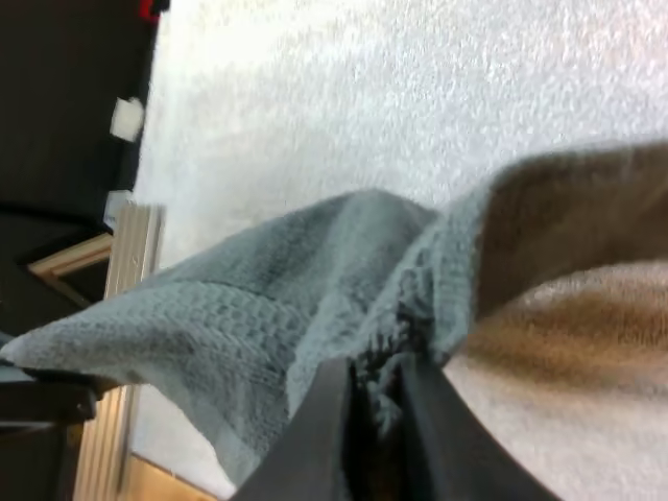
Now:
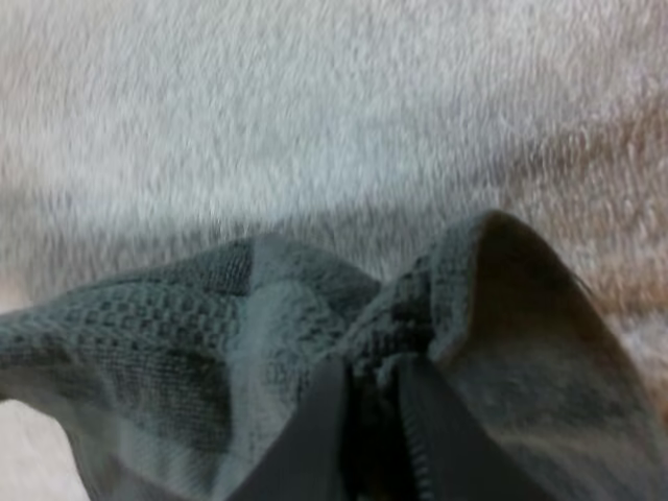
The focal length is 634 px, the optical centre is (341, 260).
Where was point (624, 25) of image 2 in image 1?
out of view
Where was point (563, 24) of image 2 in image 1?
out of view
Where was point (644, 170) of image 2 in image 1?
out of view
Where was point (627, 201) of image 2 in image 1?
out of view
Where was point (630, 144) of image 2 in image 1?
out of view
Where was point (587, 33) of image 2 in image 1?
out of view
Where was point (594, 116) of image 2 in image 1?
out of view
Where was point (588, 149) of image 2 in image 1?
out of view
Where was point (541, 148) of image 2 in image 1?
out of view
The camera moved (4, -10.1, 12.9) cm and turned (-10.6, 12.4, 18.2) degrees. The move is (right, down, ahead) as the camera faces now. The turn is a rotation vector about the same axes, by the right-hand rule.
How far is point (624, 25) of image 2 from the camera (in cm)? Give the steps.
Same point in image 1: out of view, so can't triangulate
Estimated depth ≈ 17.7 cm
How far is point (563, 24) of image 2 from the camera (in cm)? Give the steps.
Same point in image 1: out of view, so can't triangulate
Estimated depth ≈ 18.5 cm
